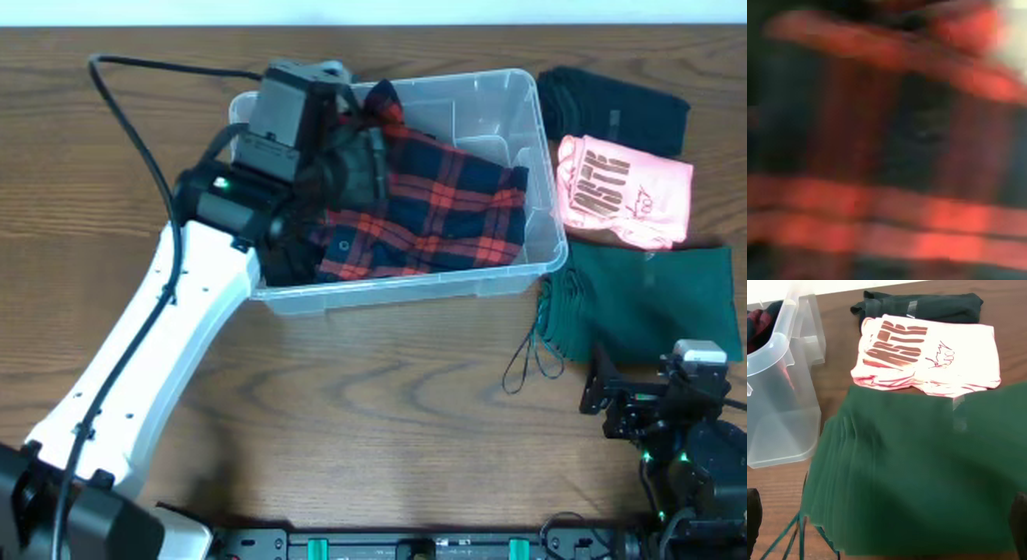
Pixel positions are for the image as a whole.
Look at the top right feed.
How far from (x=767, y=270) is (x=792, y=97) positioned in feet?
0.206

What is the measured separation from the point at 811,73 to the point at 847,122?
0.070 ft

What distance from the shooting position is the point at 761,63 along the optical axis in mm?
194

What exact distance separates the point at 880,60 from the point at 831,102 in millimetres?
24

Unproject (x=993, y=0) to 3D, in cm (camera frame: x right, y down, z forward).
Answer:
(4.4, -5.7, 20.0)

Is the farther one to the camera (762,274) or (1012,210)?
(1012,210)

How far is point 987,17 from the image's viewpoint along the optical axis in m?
0.201

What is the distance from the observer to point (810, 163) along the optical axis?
190 millimetres

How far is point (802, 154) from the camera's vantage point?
0.190 meters

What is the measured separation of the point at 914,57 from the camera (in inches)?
7.69

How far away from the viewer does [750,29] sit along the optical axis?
0.645ft

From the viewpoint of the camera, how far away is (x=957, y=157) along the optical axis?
19.9 cm

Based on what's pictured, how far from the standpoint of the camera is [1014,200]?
0.205 metres

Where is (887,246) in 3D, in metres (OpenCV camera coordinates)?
(0.001, 0.042, 0.192)

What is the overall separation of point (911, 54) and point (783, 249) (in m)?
0.087
